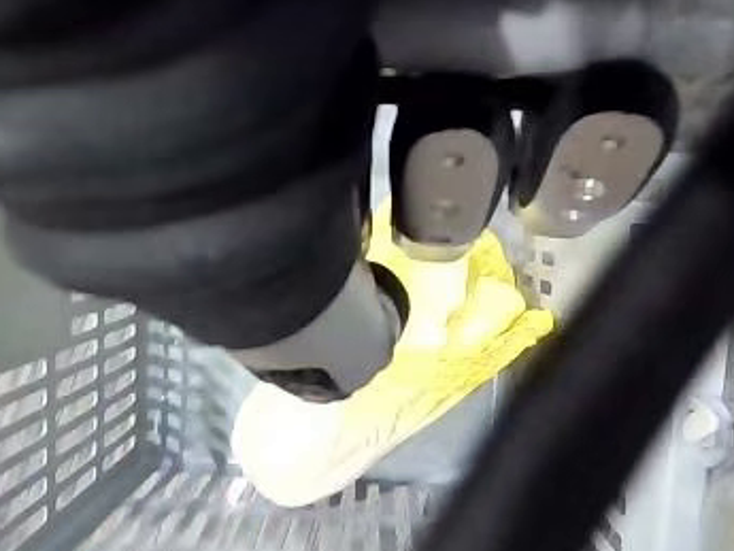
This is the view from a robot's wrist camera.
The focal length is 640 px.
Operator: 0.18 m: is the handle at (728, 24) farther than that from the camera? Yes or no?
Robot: No.
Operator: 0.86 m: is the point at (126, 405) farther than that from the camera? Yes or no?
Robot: No.
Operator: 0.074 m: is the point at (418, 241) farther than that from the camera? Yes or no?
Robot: Yes.
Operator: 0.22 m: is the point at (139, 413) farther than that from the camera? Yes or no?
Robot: Yes.
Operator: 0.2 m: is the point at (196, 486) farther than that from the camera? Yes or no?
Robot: Yes.
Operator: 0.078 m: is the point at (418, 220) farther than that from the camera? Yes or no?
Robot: Yes.
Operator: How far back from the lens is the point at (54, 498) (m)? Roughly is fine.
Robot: 0.30 m.
